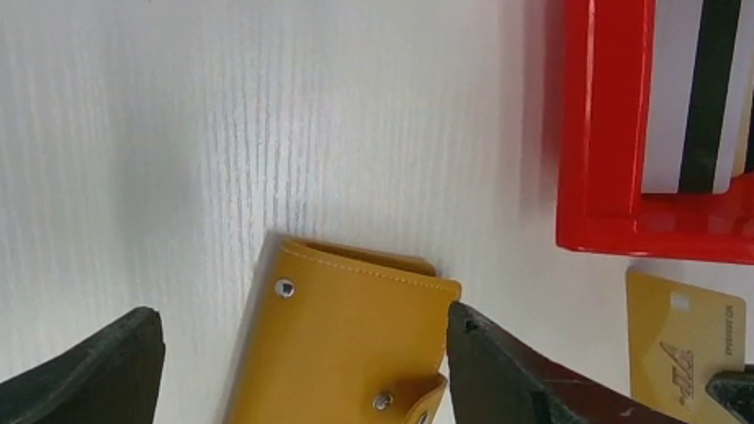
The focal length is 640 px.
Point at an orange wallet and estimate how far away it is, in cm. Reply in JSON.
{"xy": [342, 387], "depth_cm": 23.8}
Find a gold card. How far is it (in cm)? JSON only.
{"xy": [684, 328], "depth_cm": 29.5}
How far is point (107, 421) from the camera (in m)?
0.108
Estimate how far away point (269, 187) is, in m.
0.220
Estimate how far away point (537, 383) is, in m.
0.095
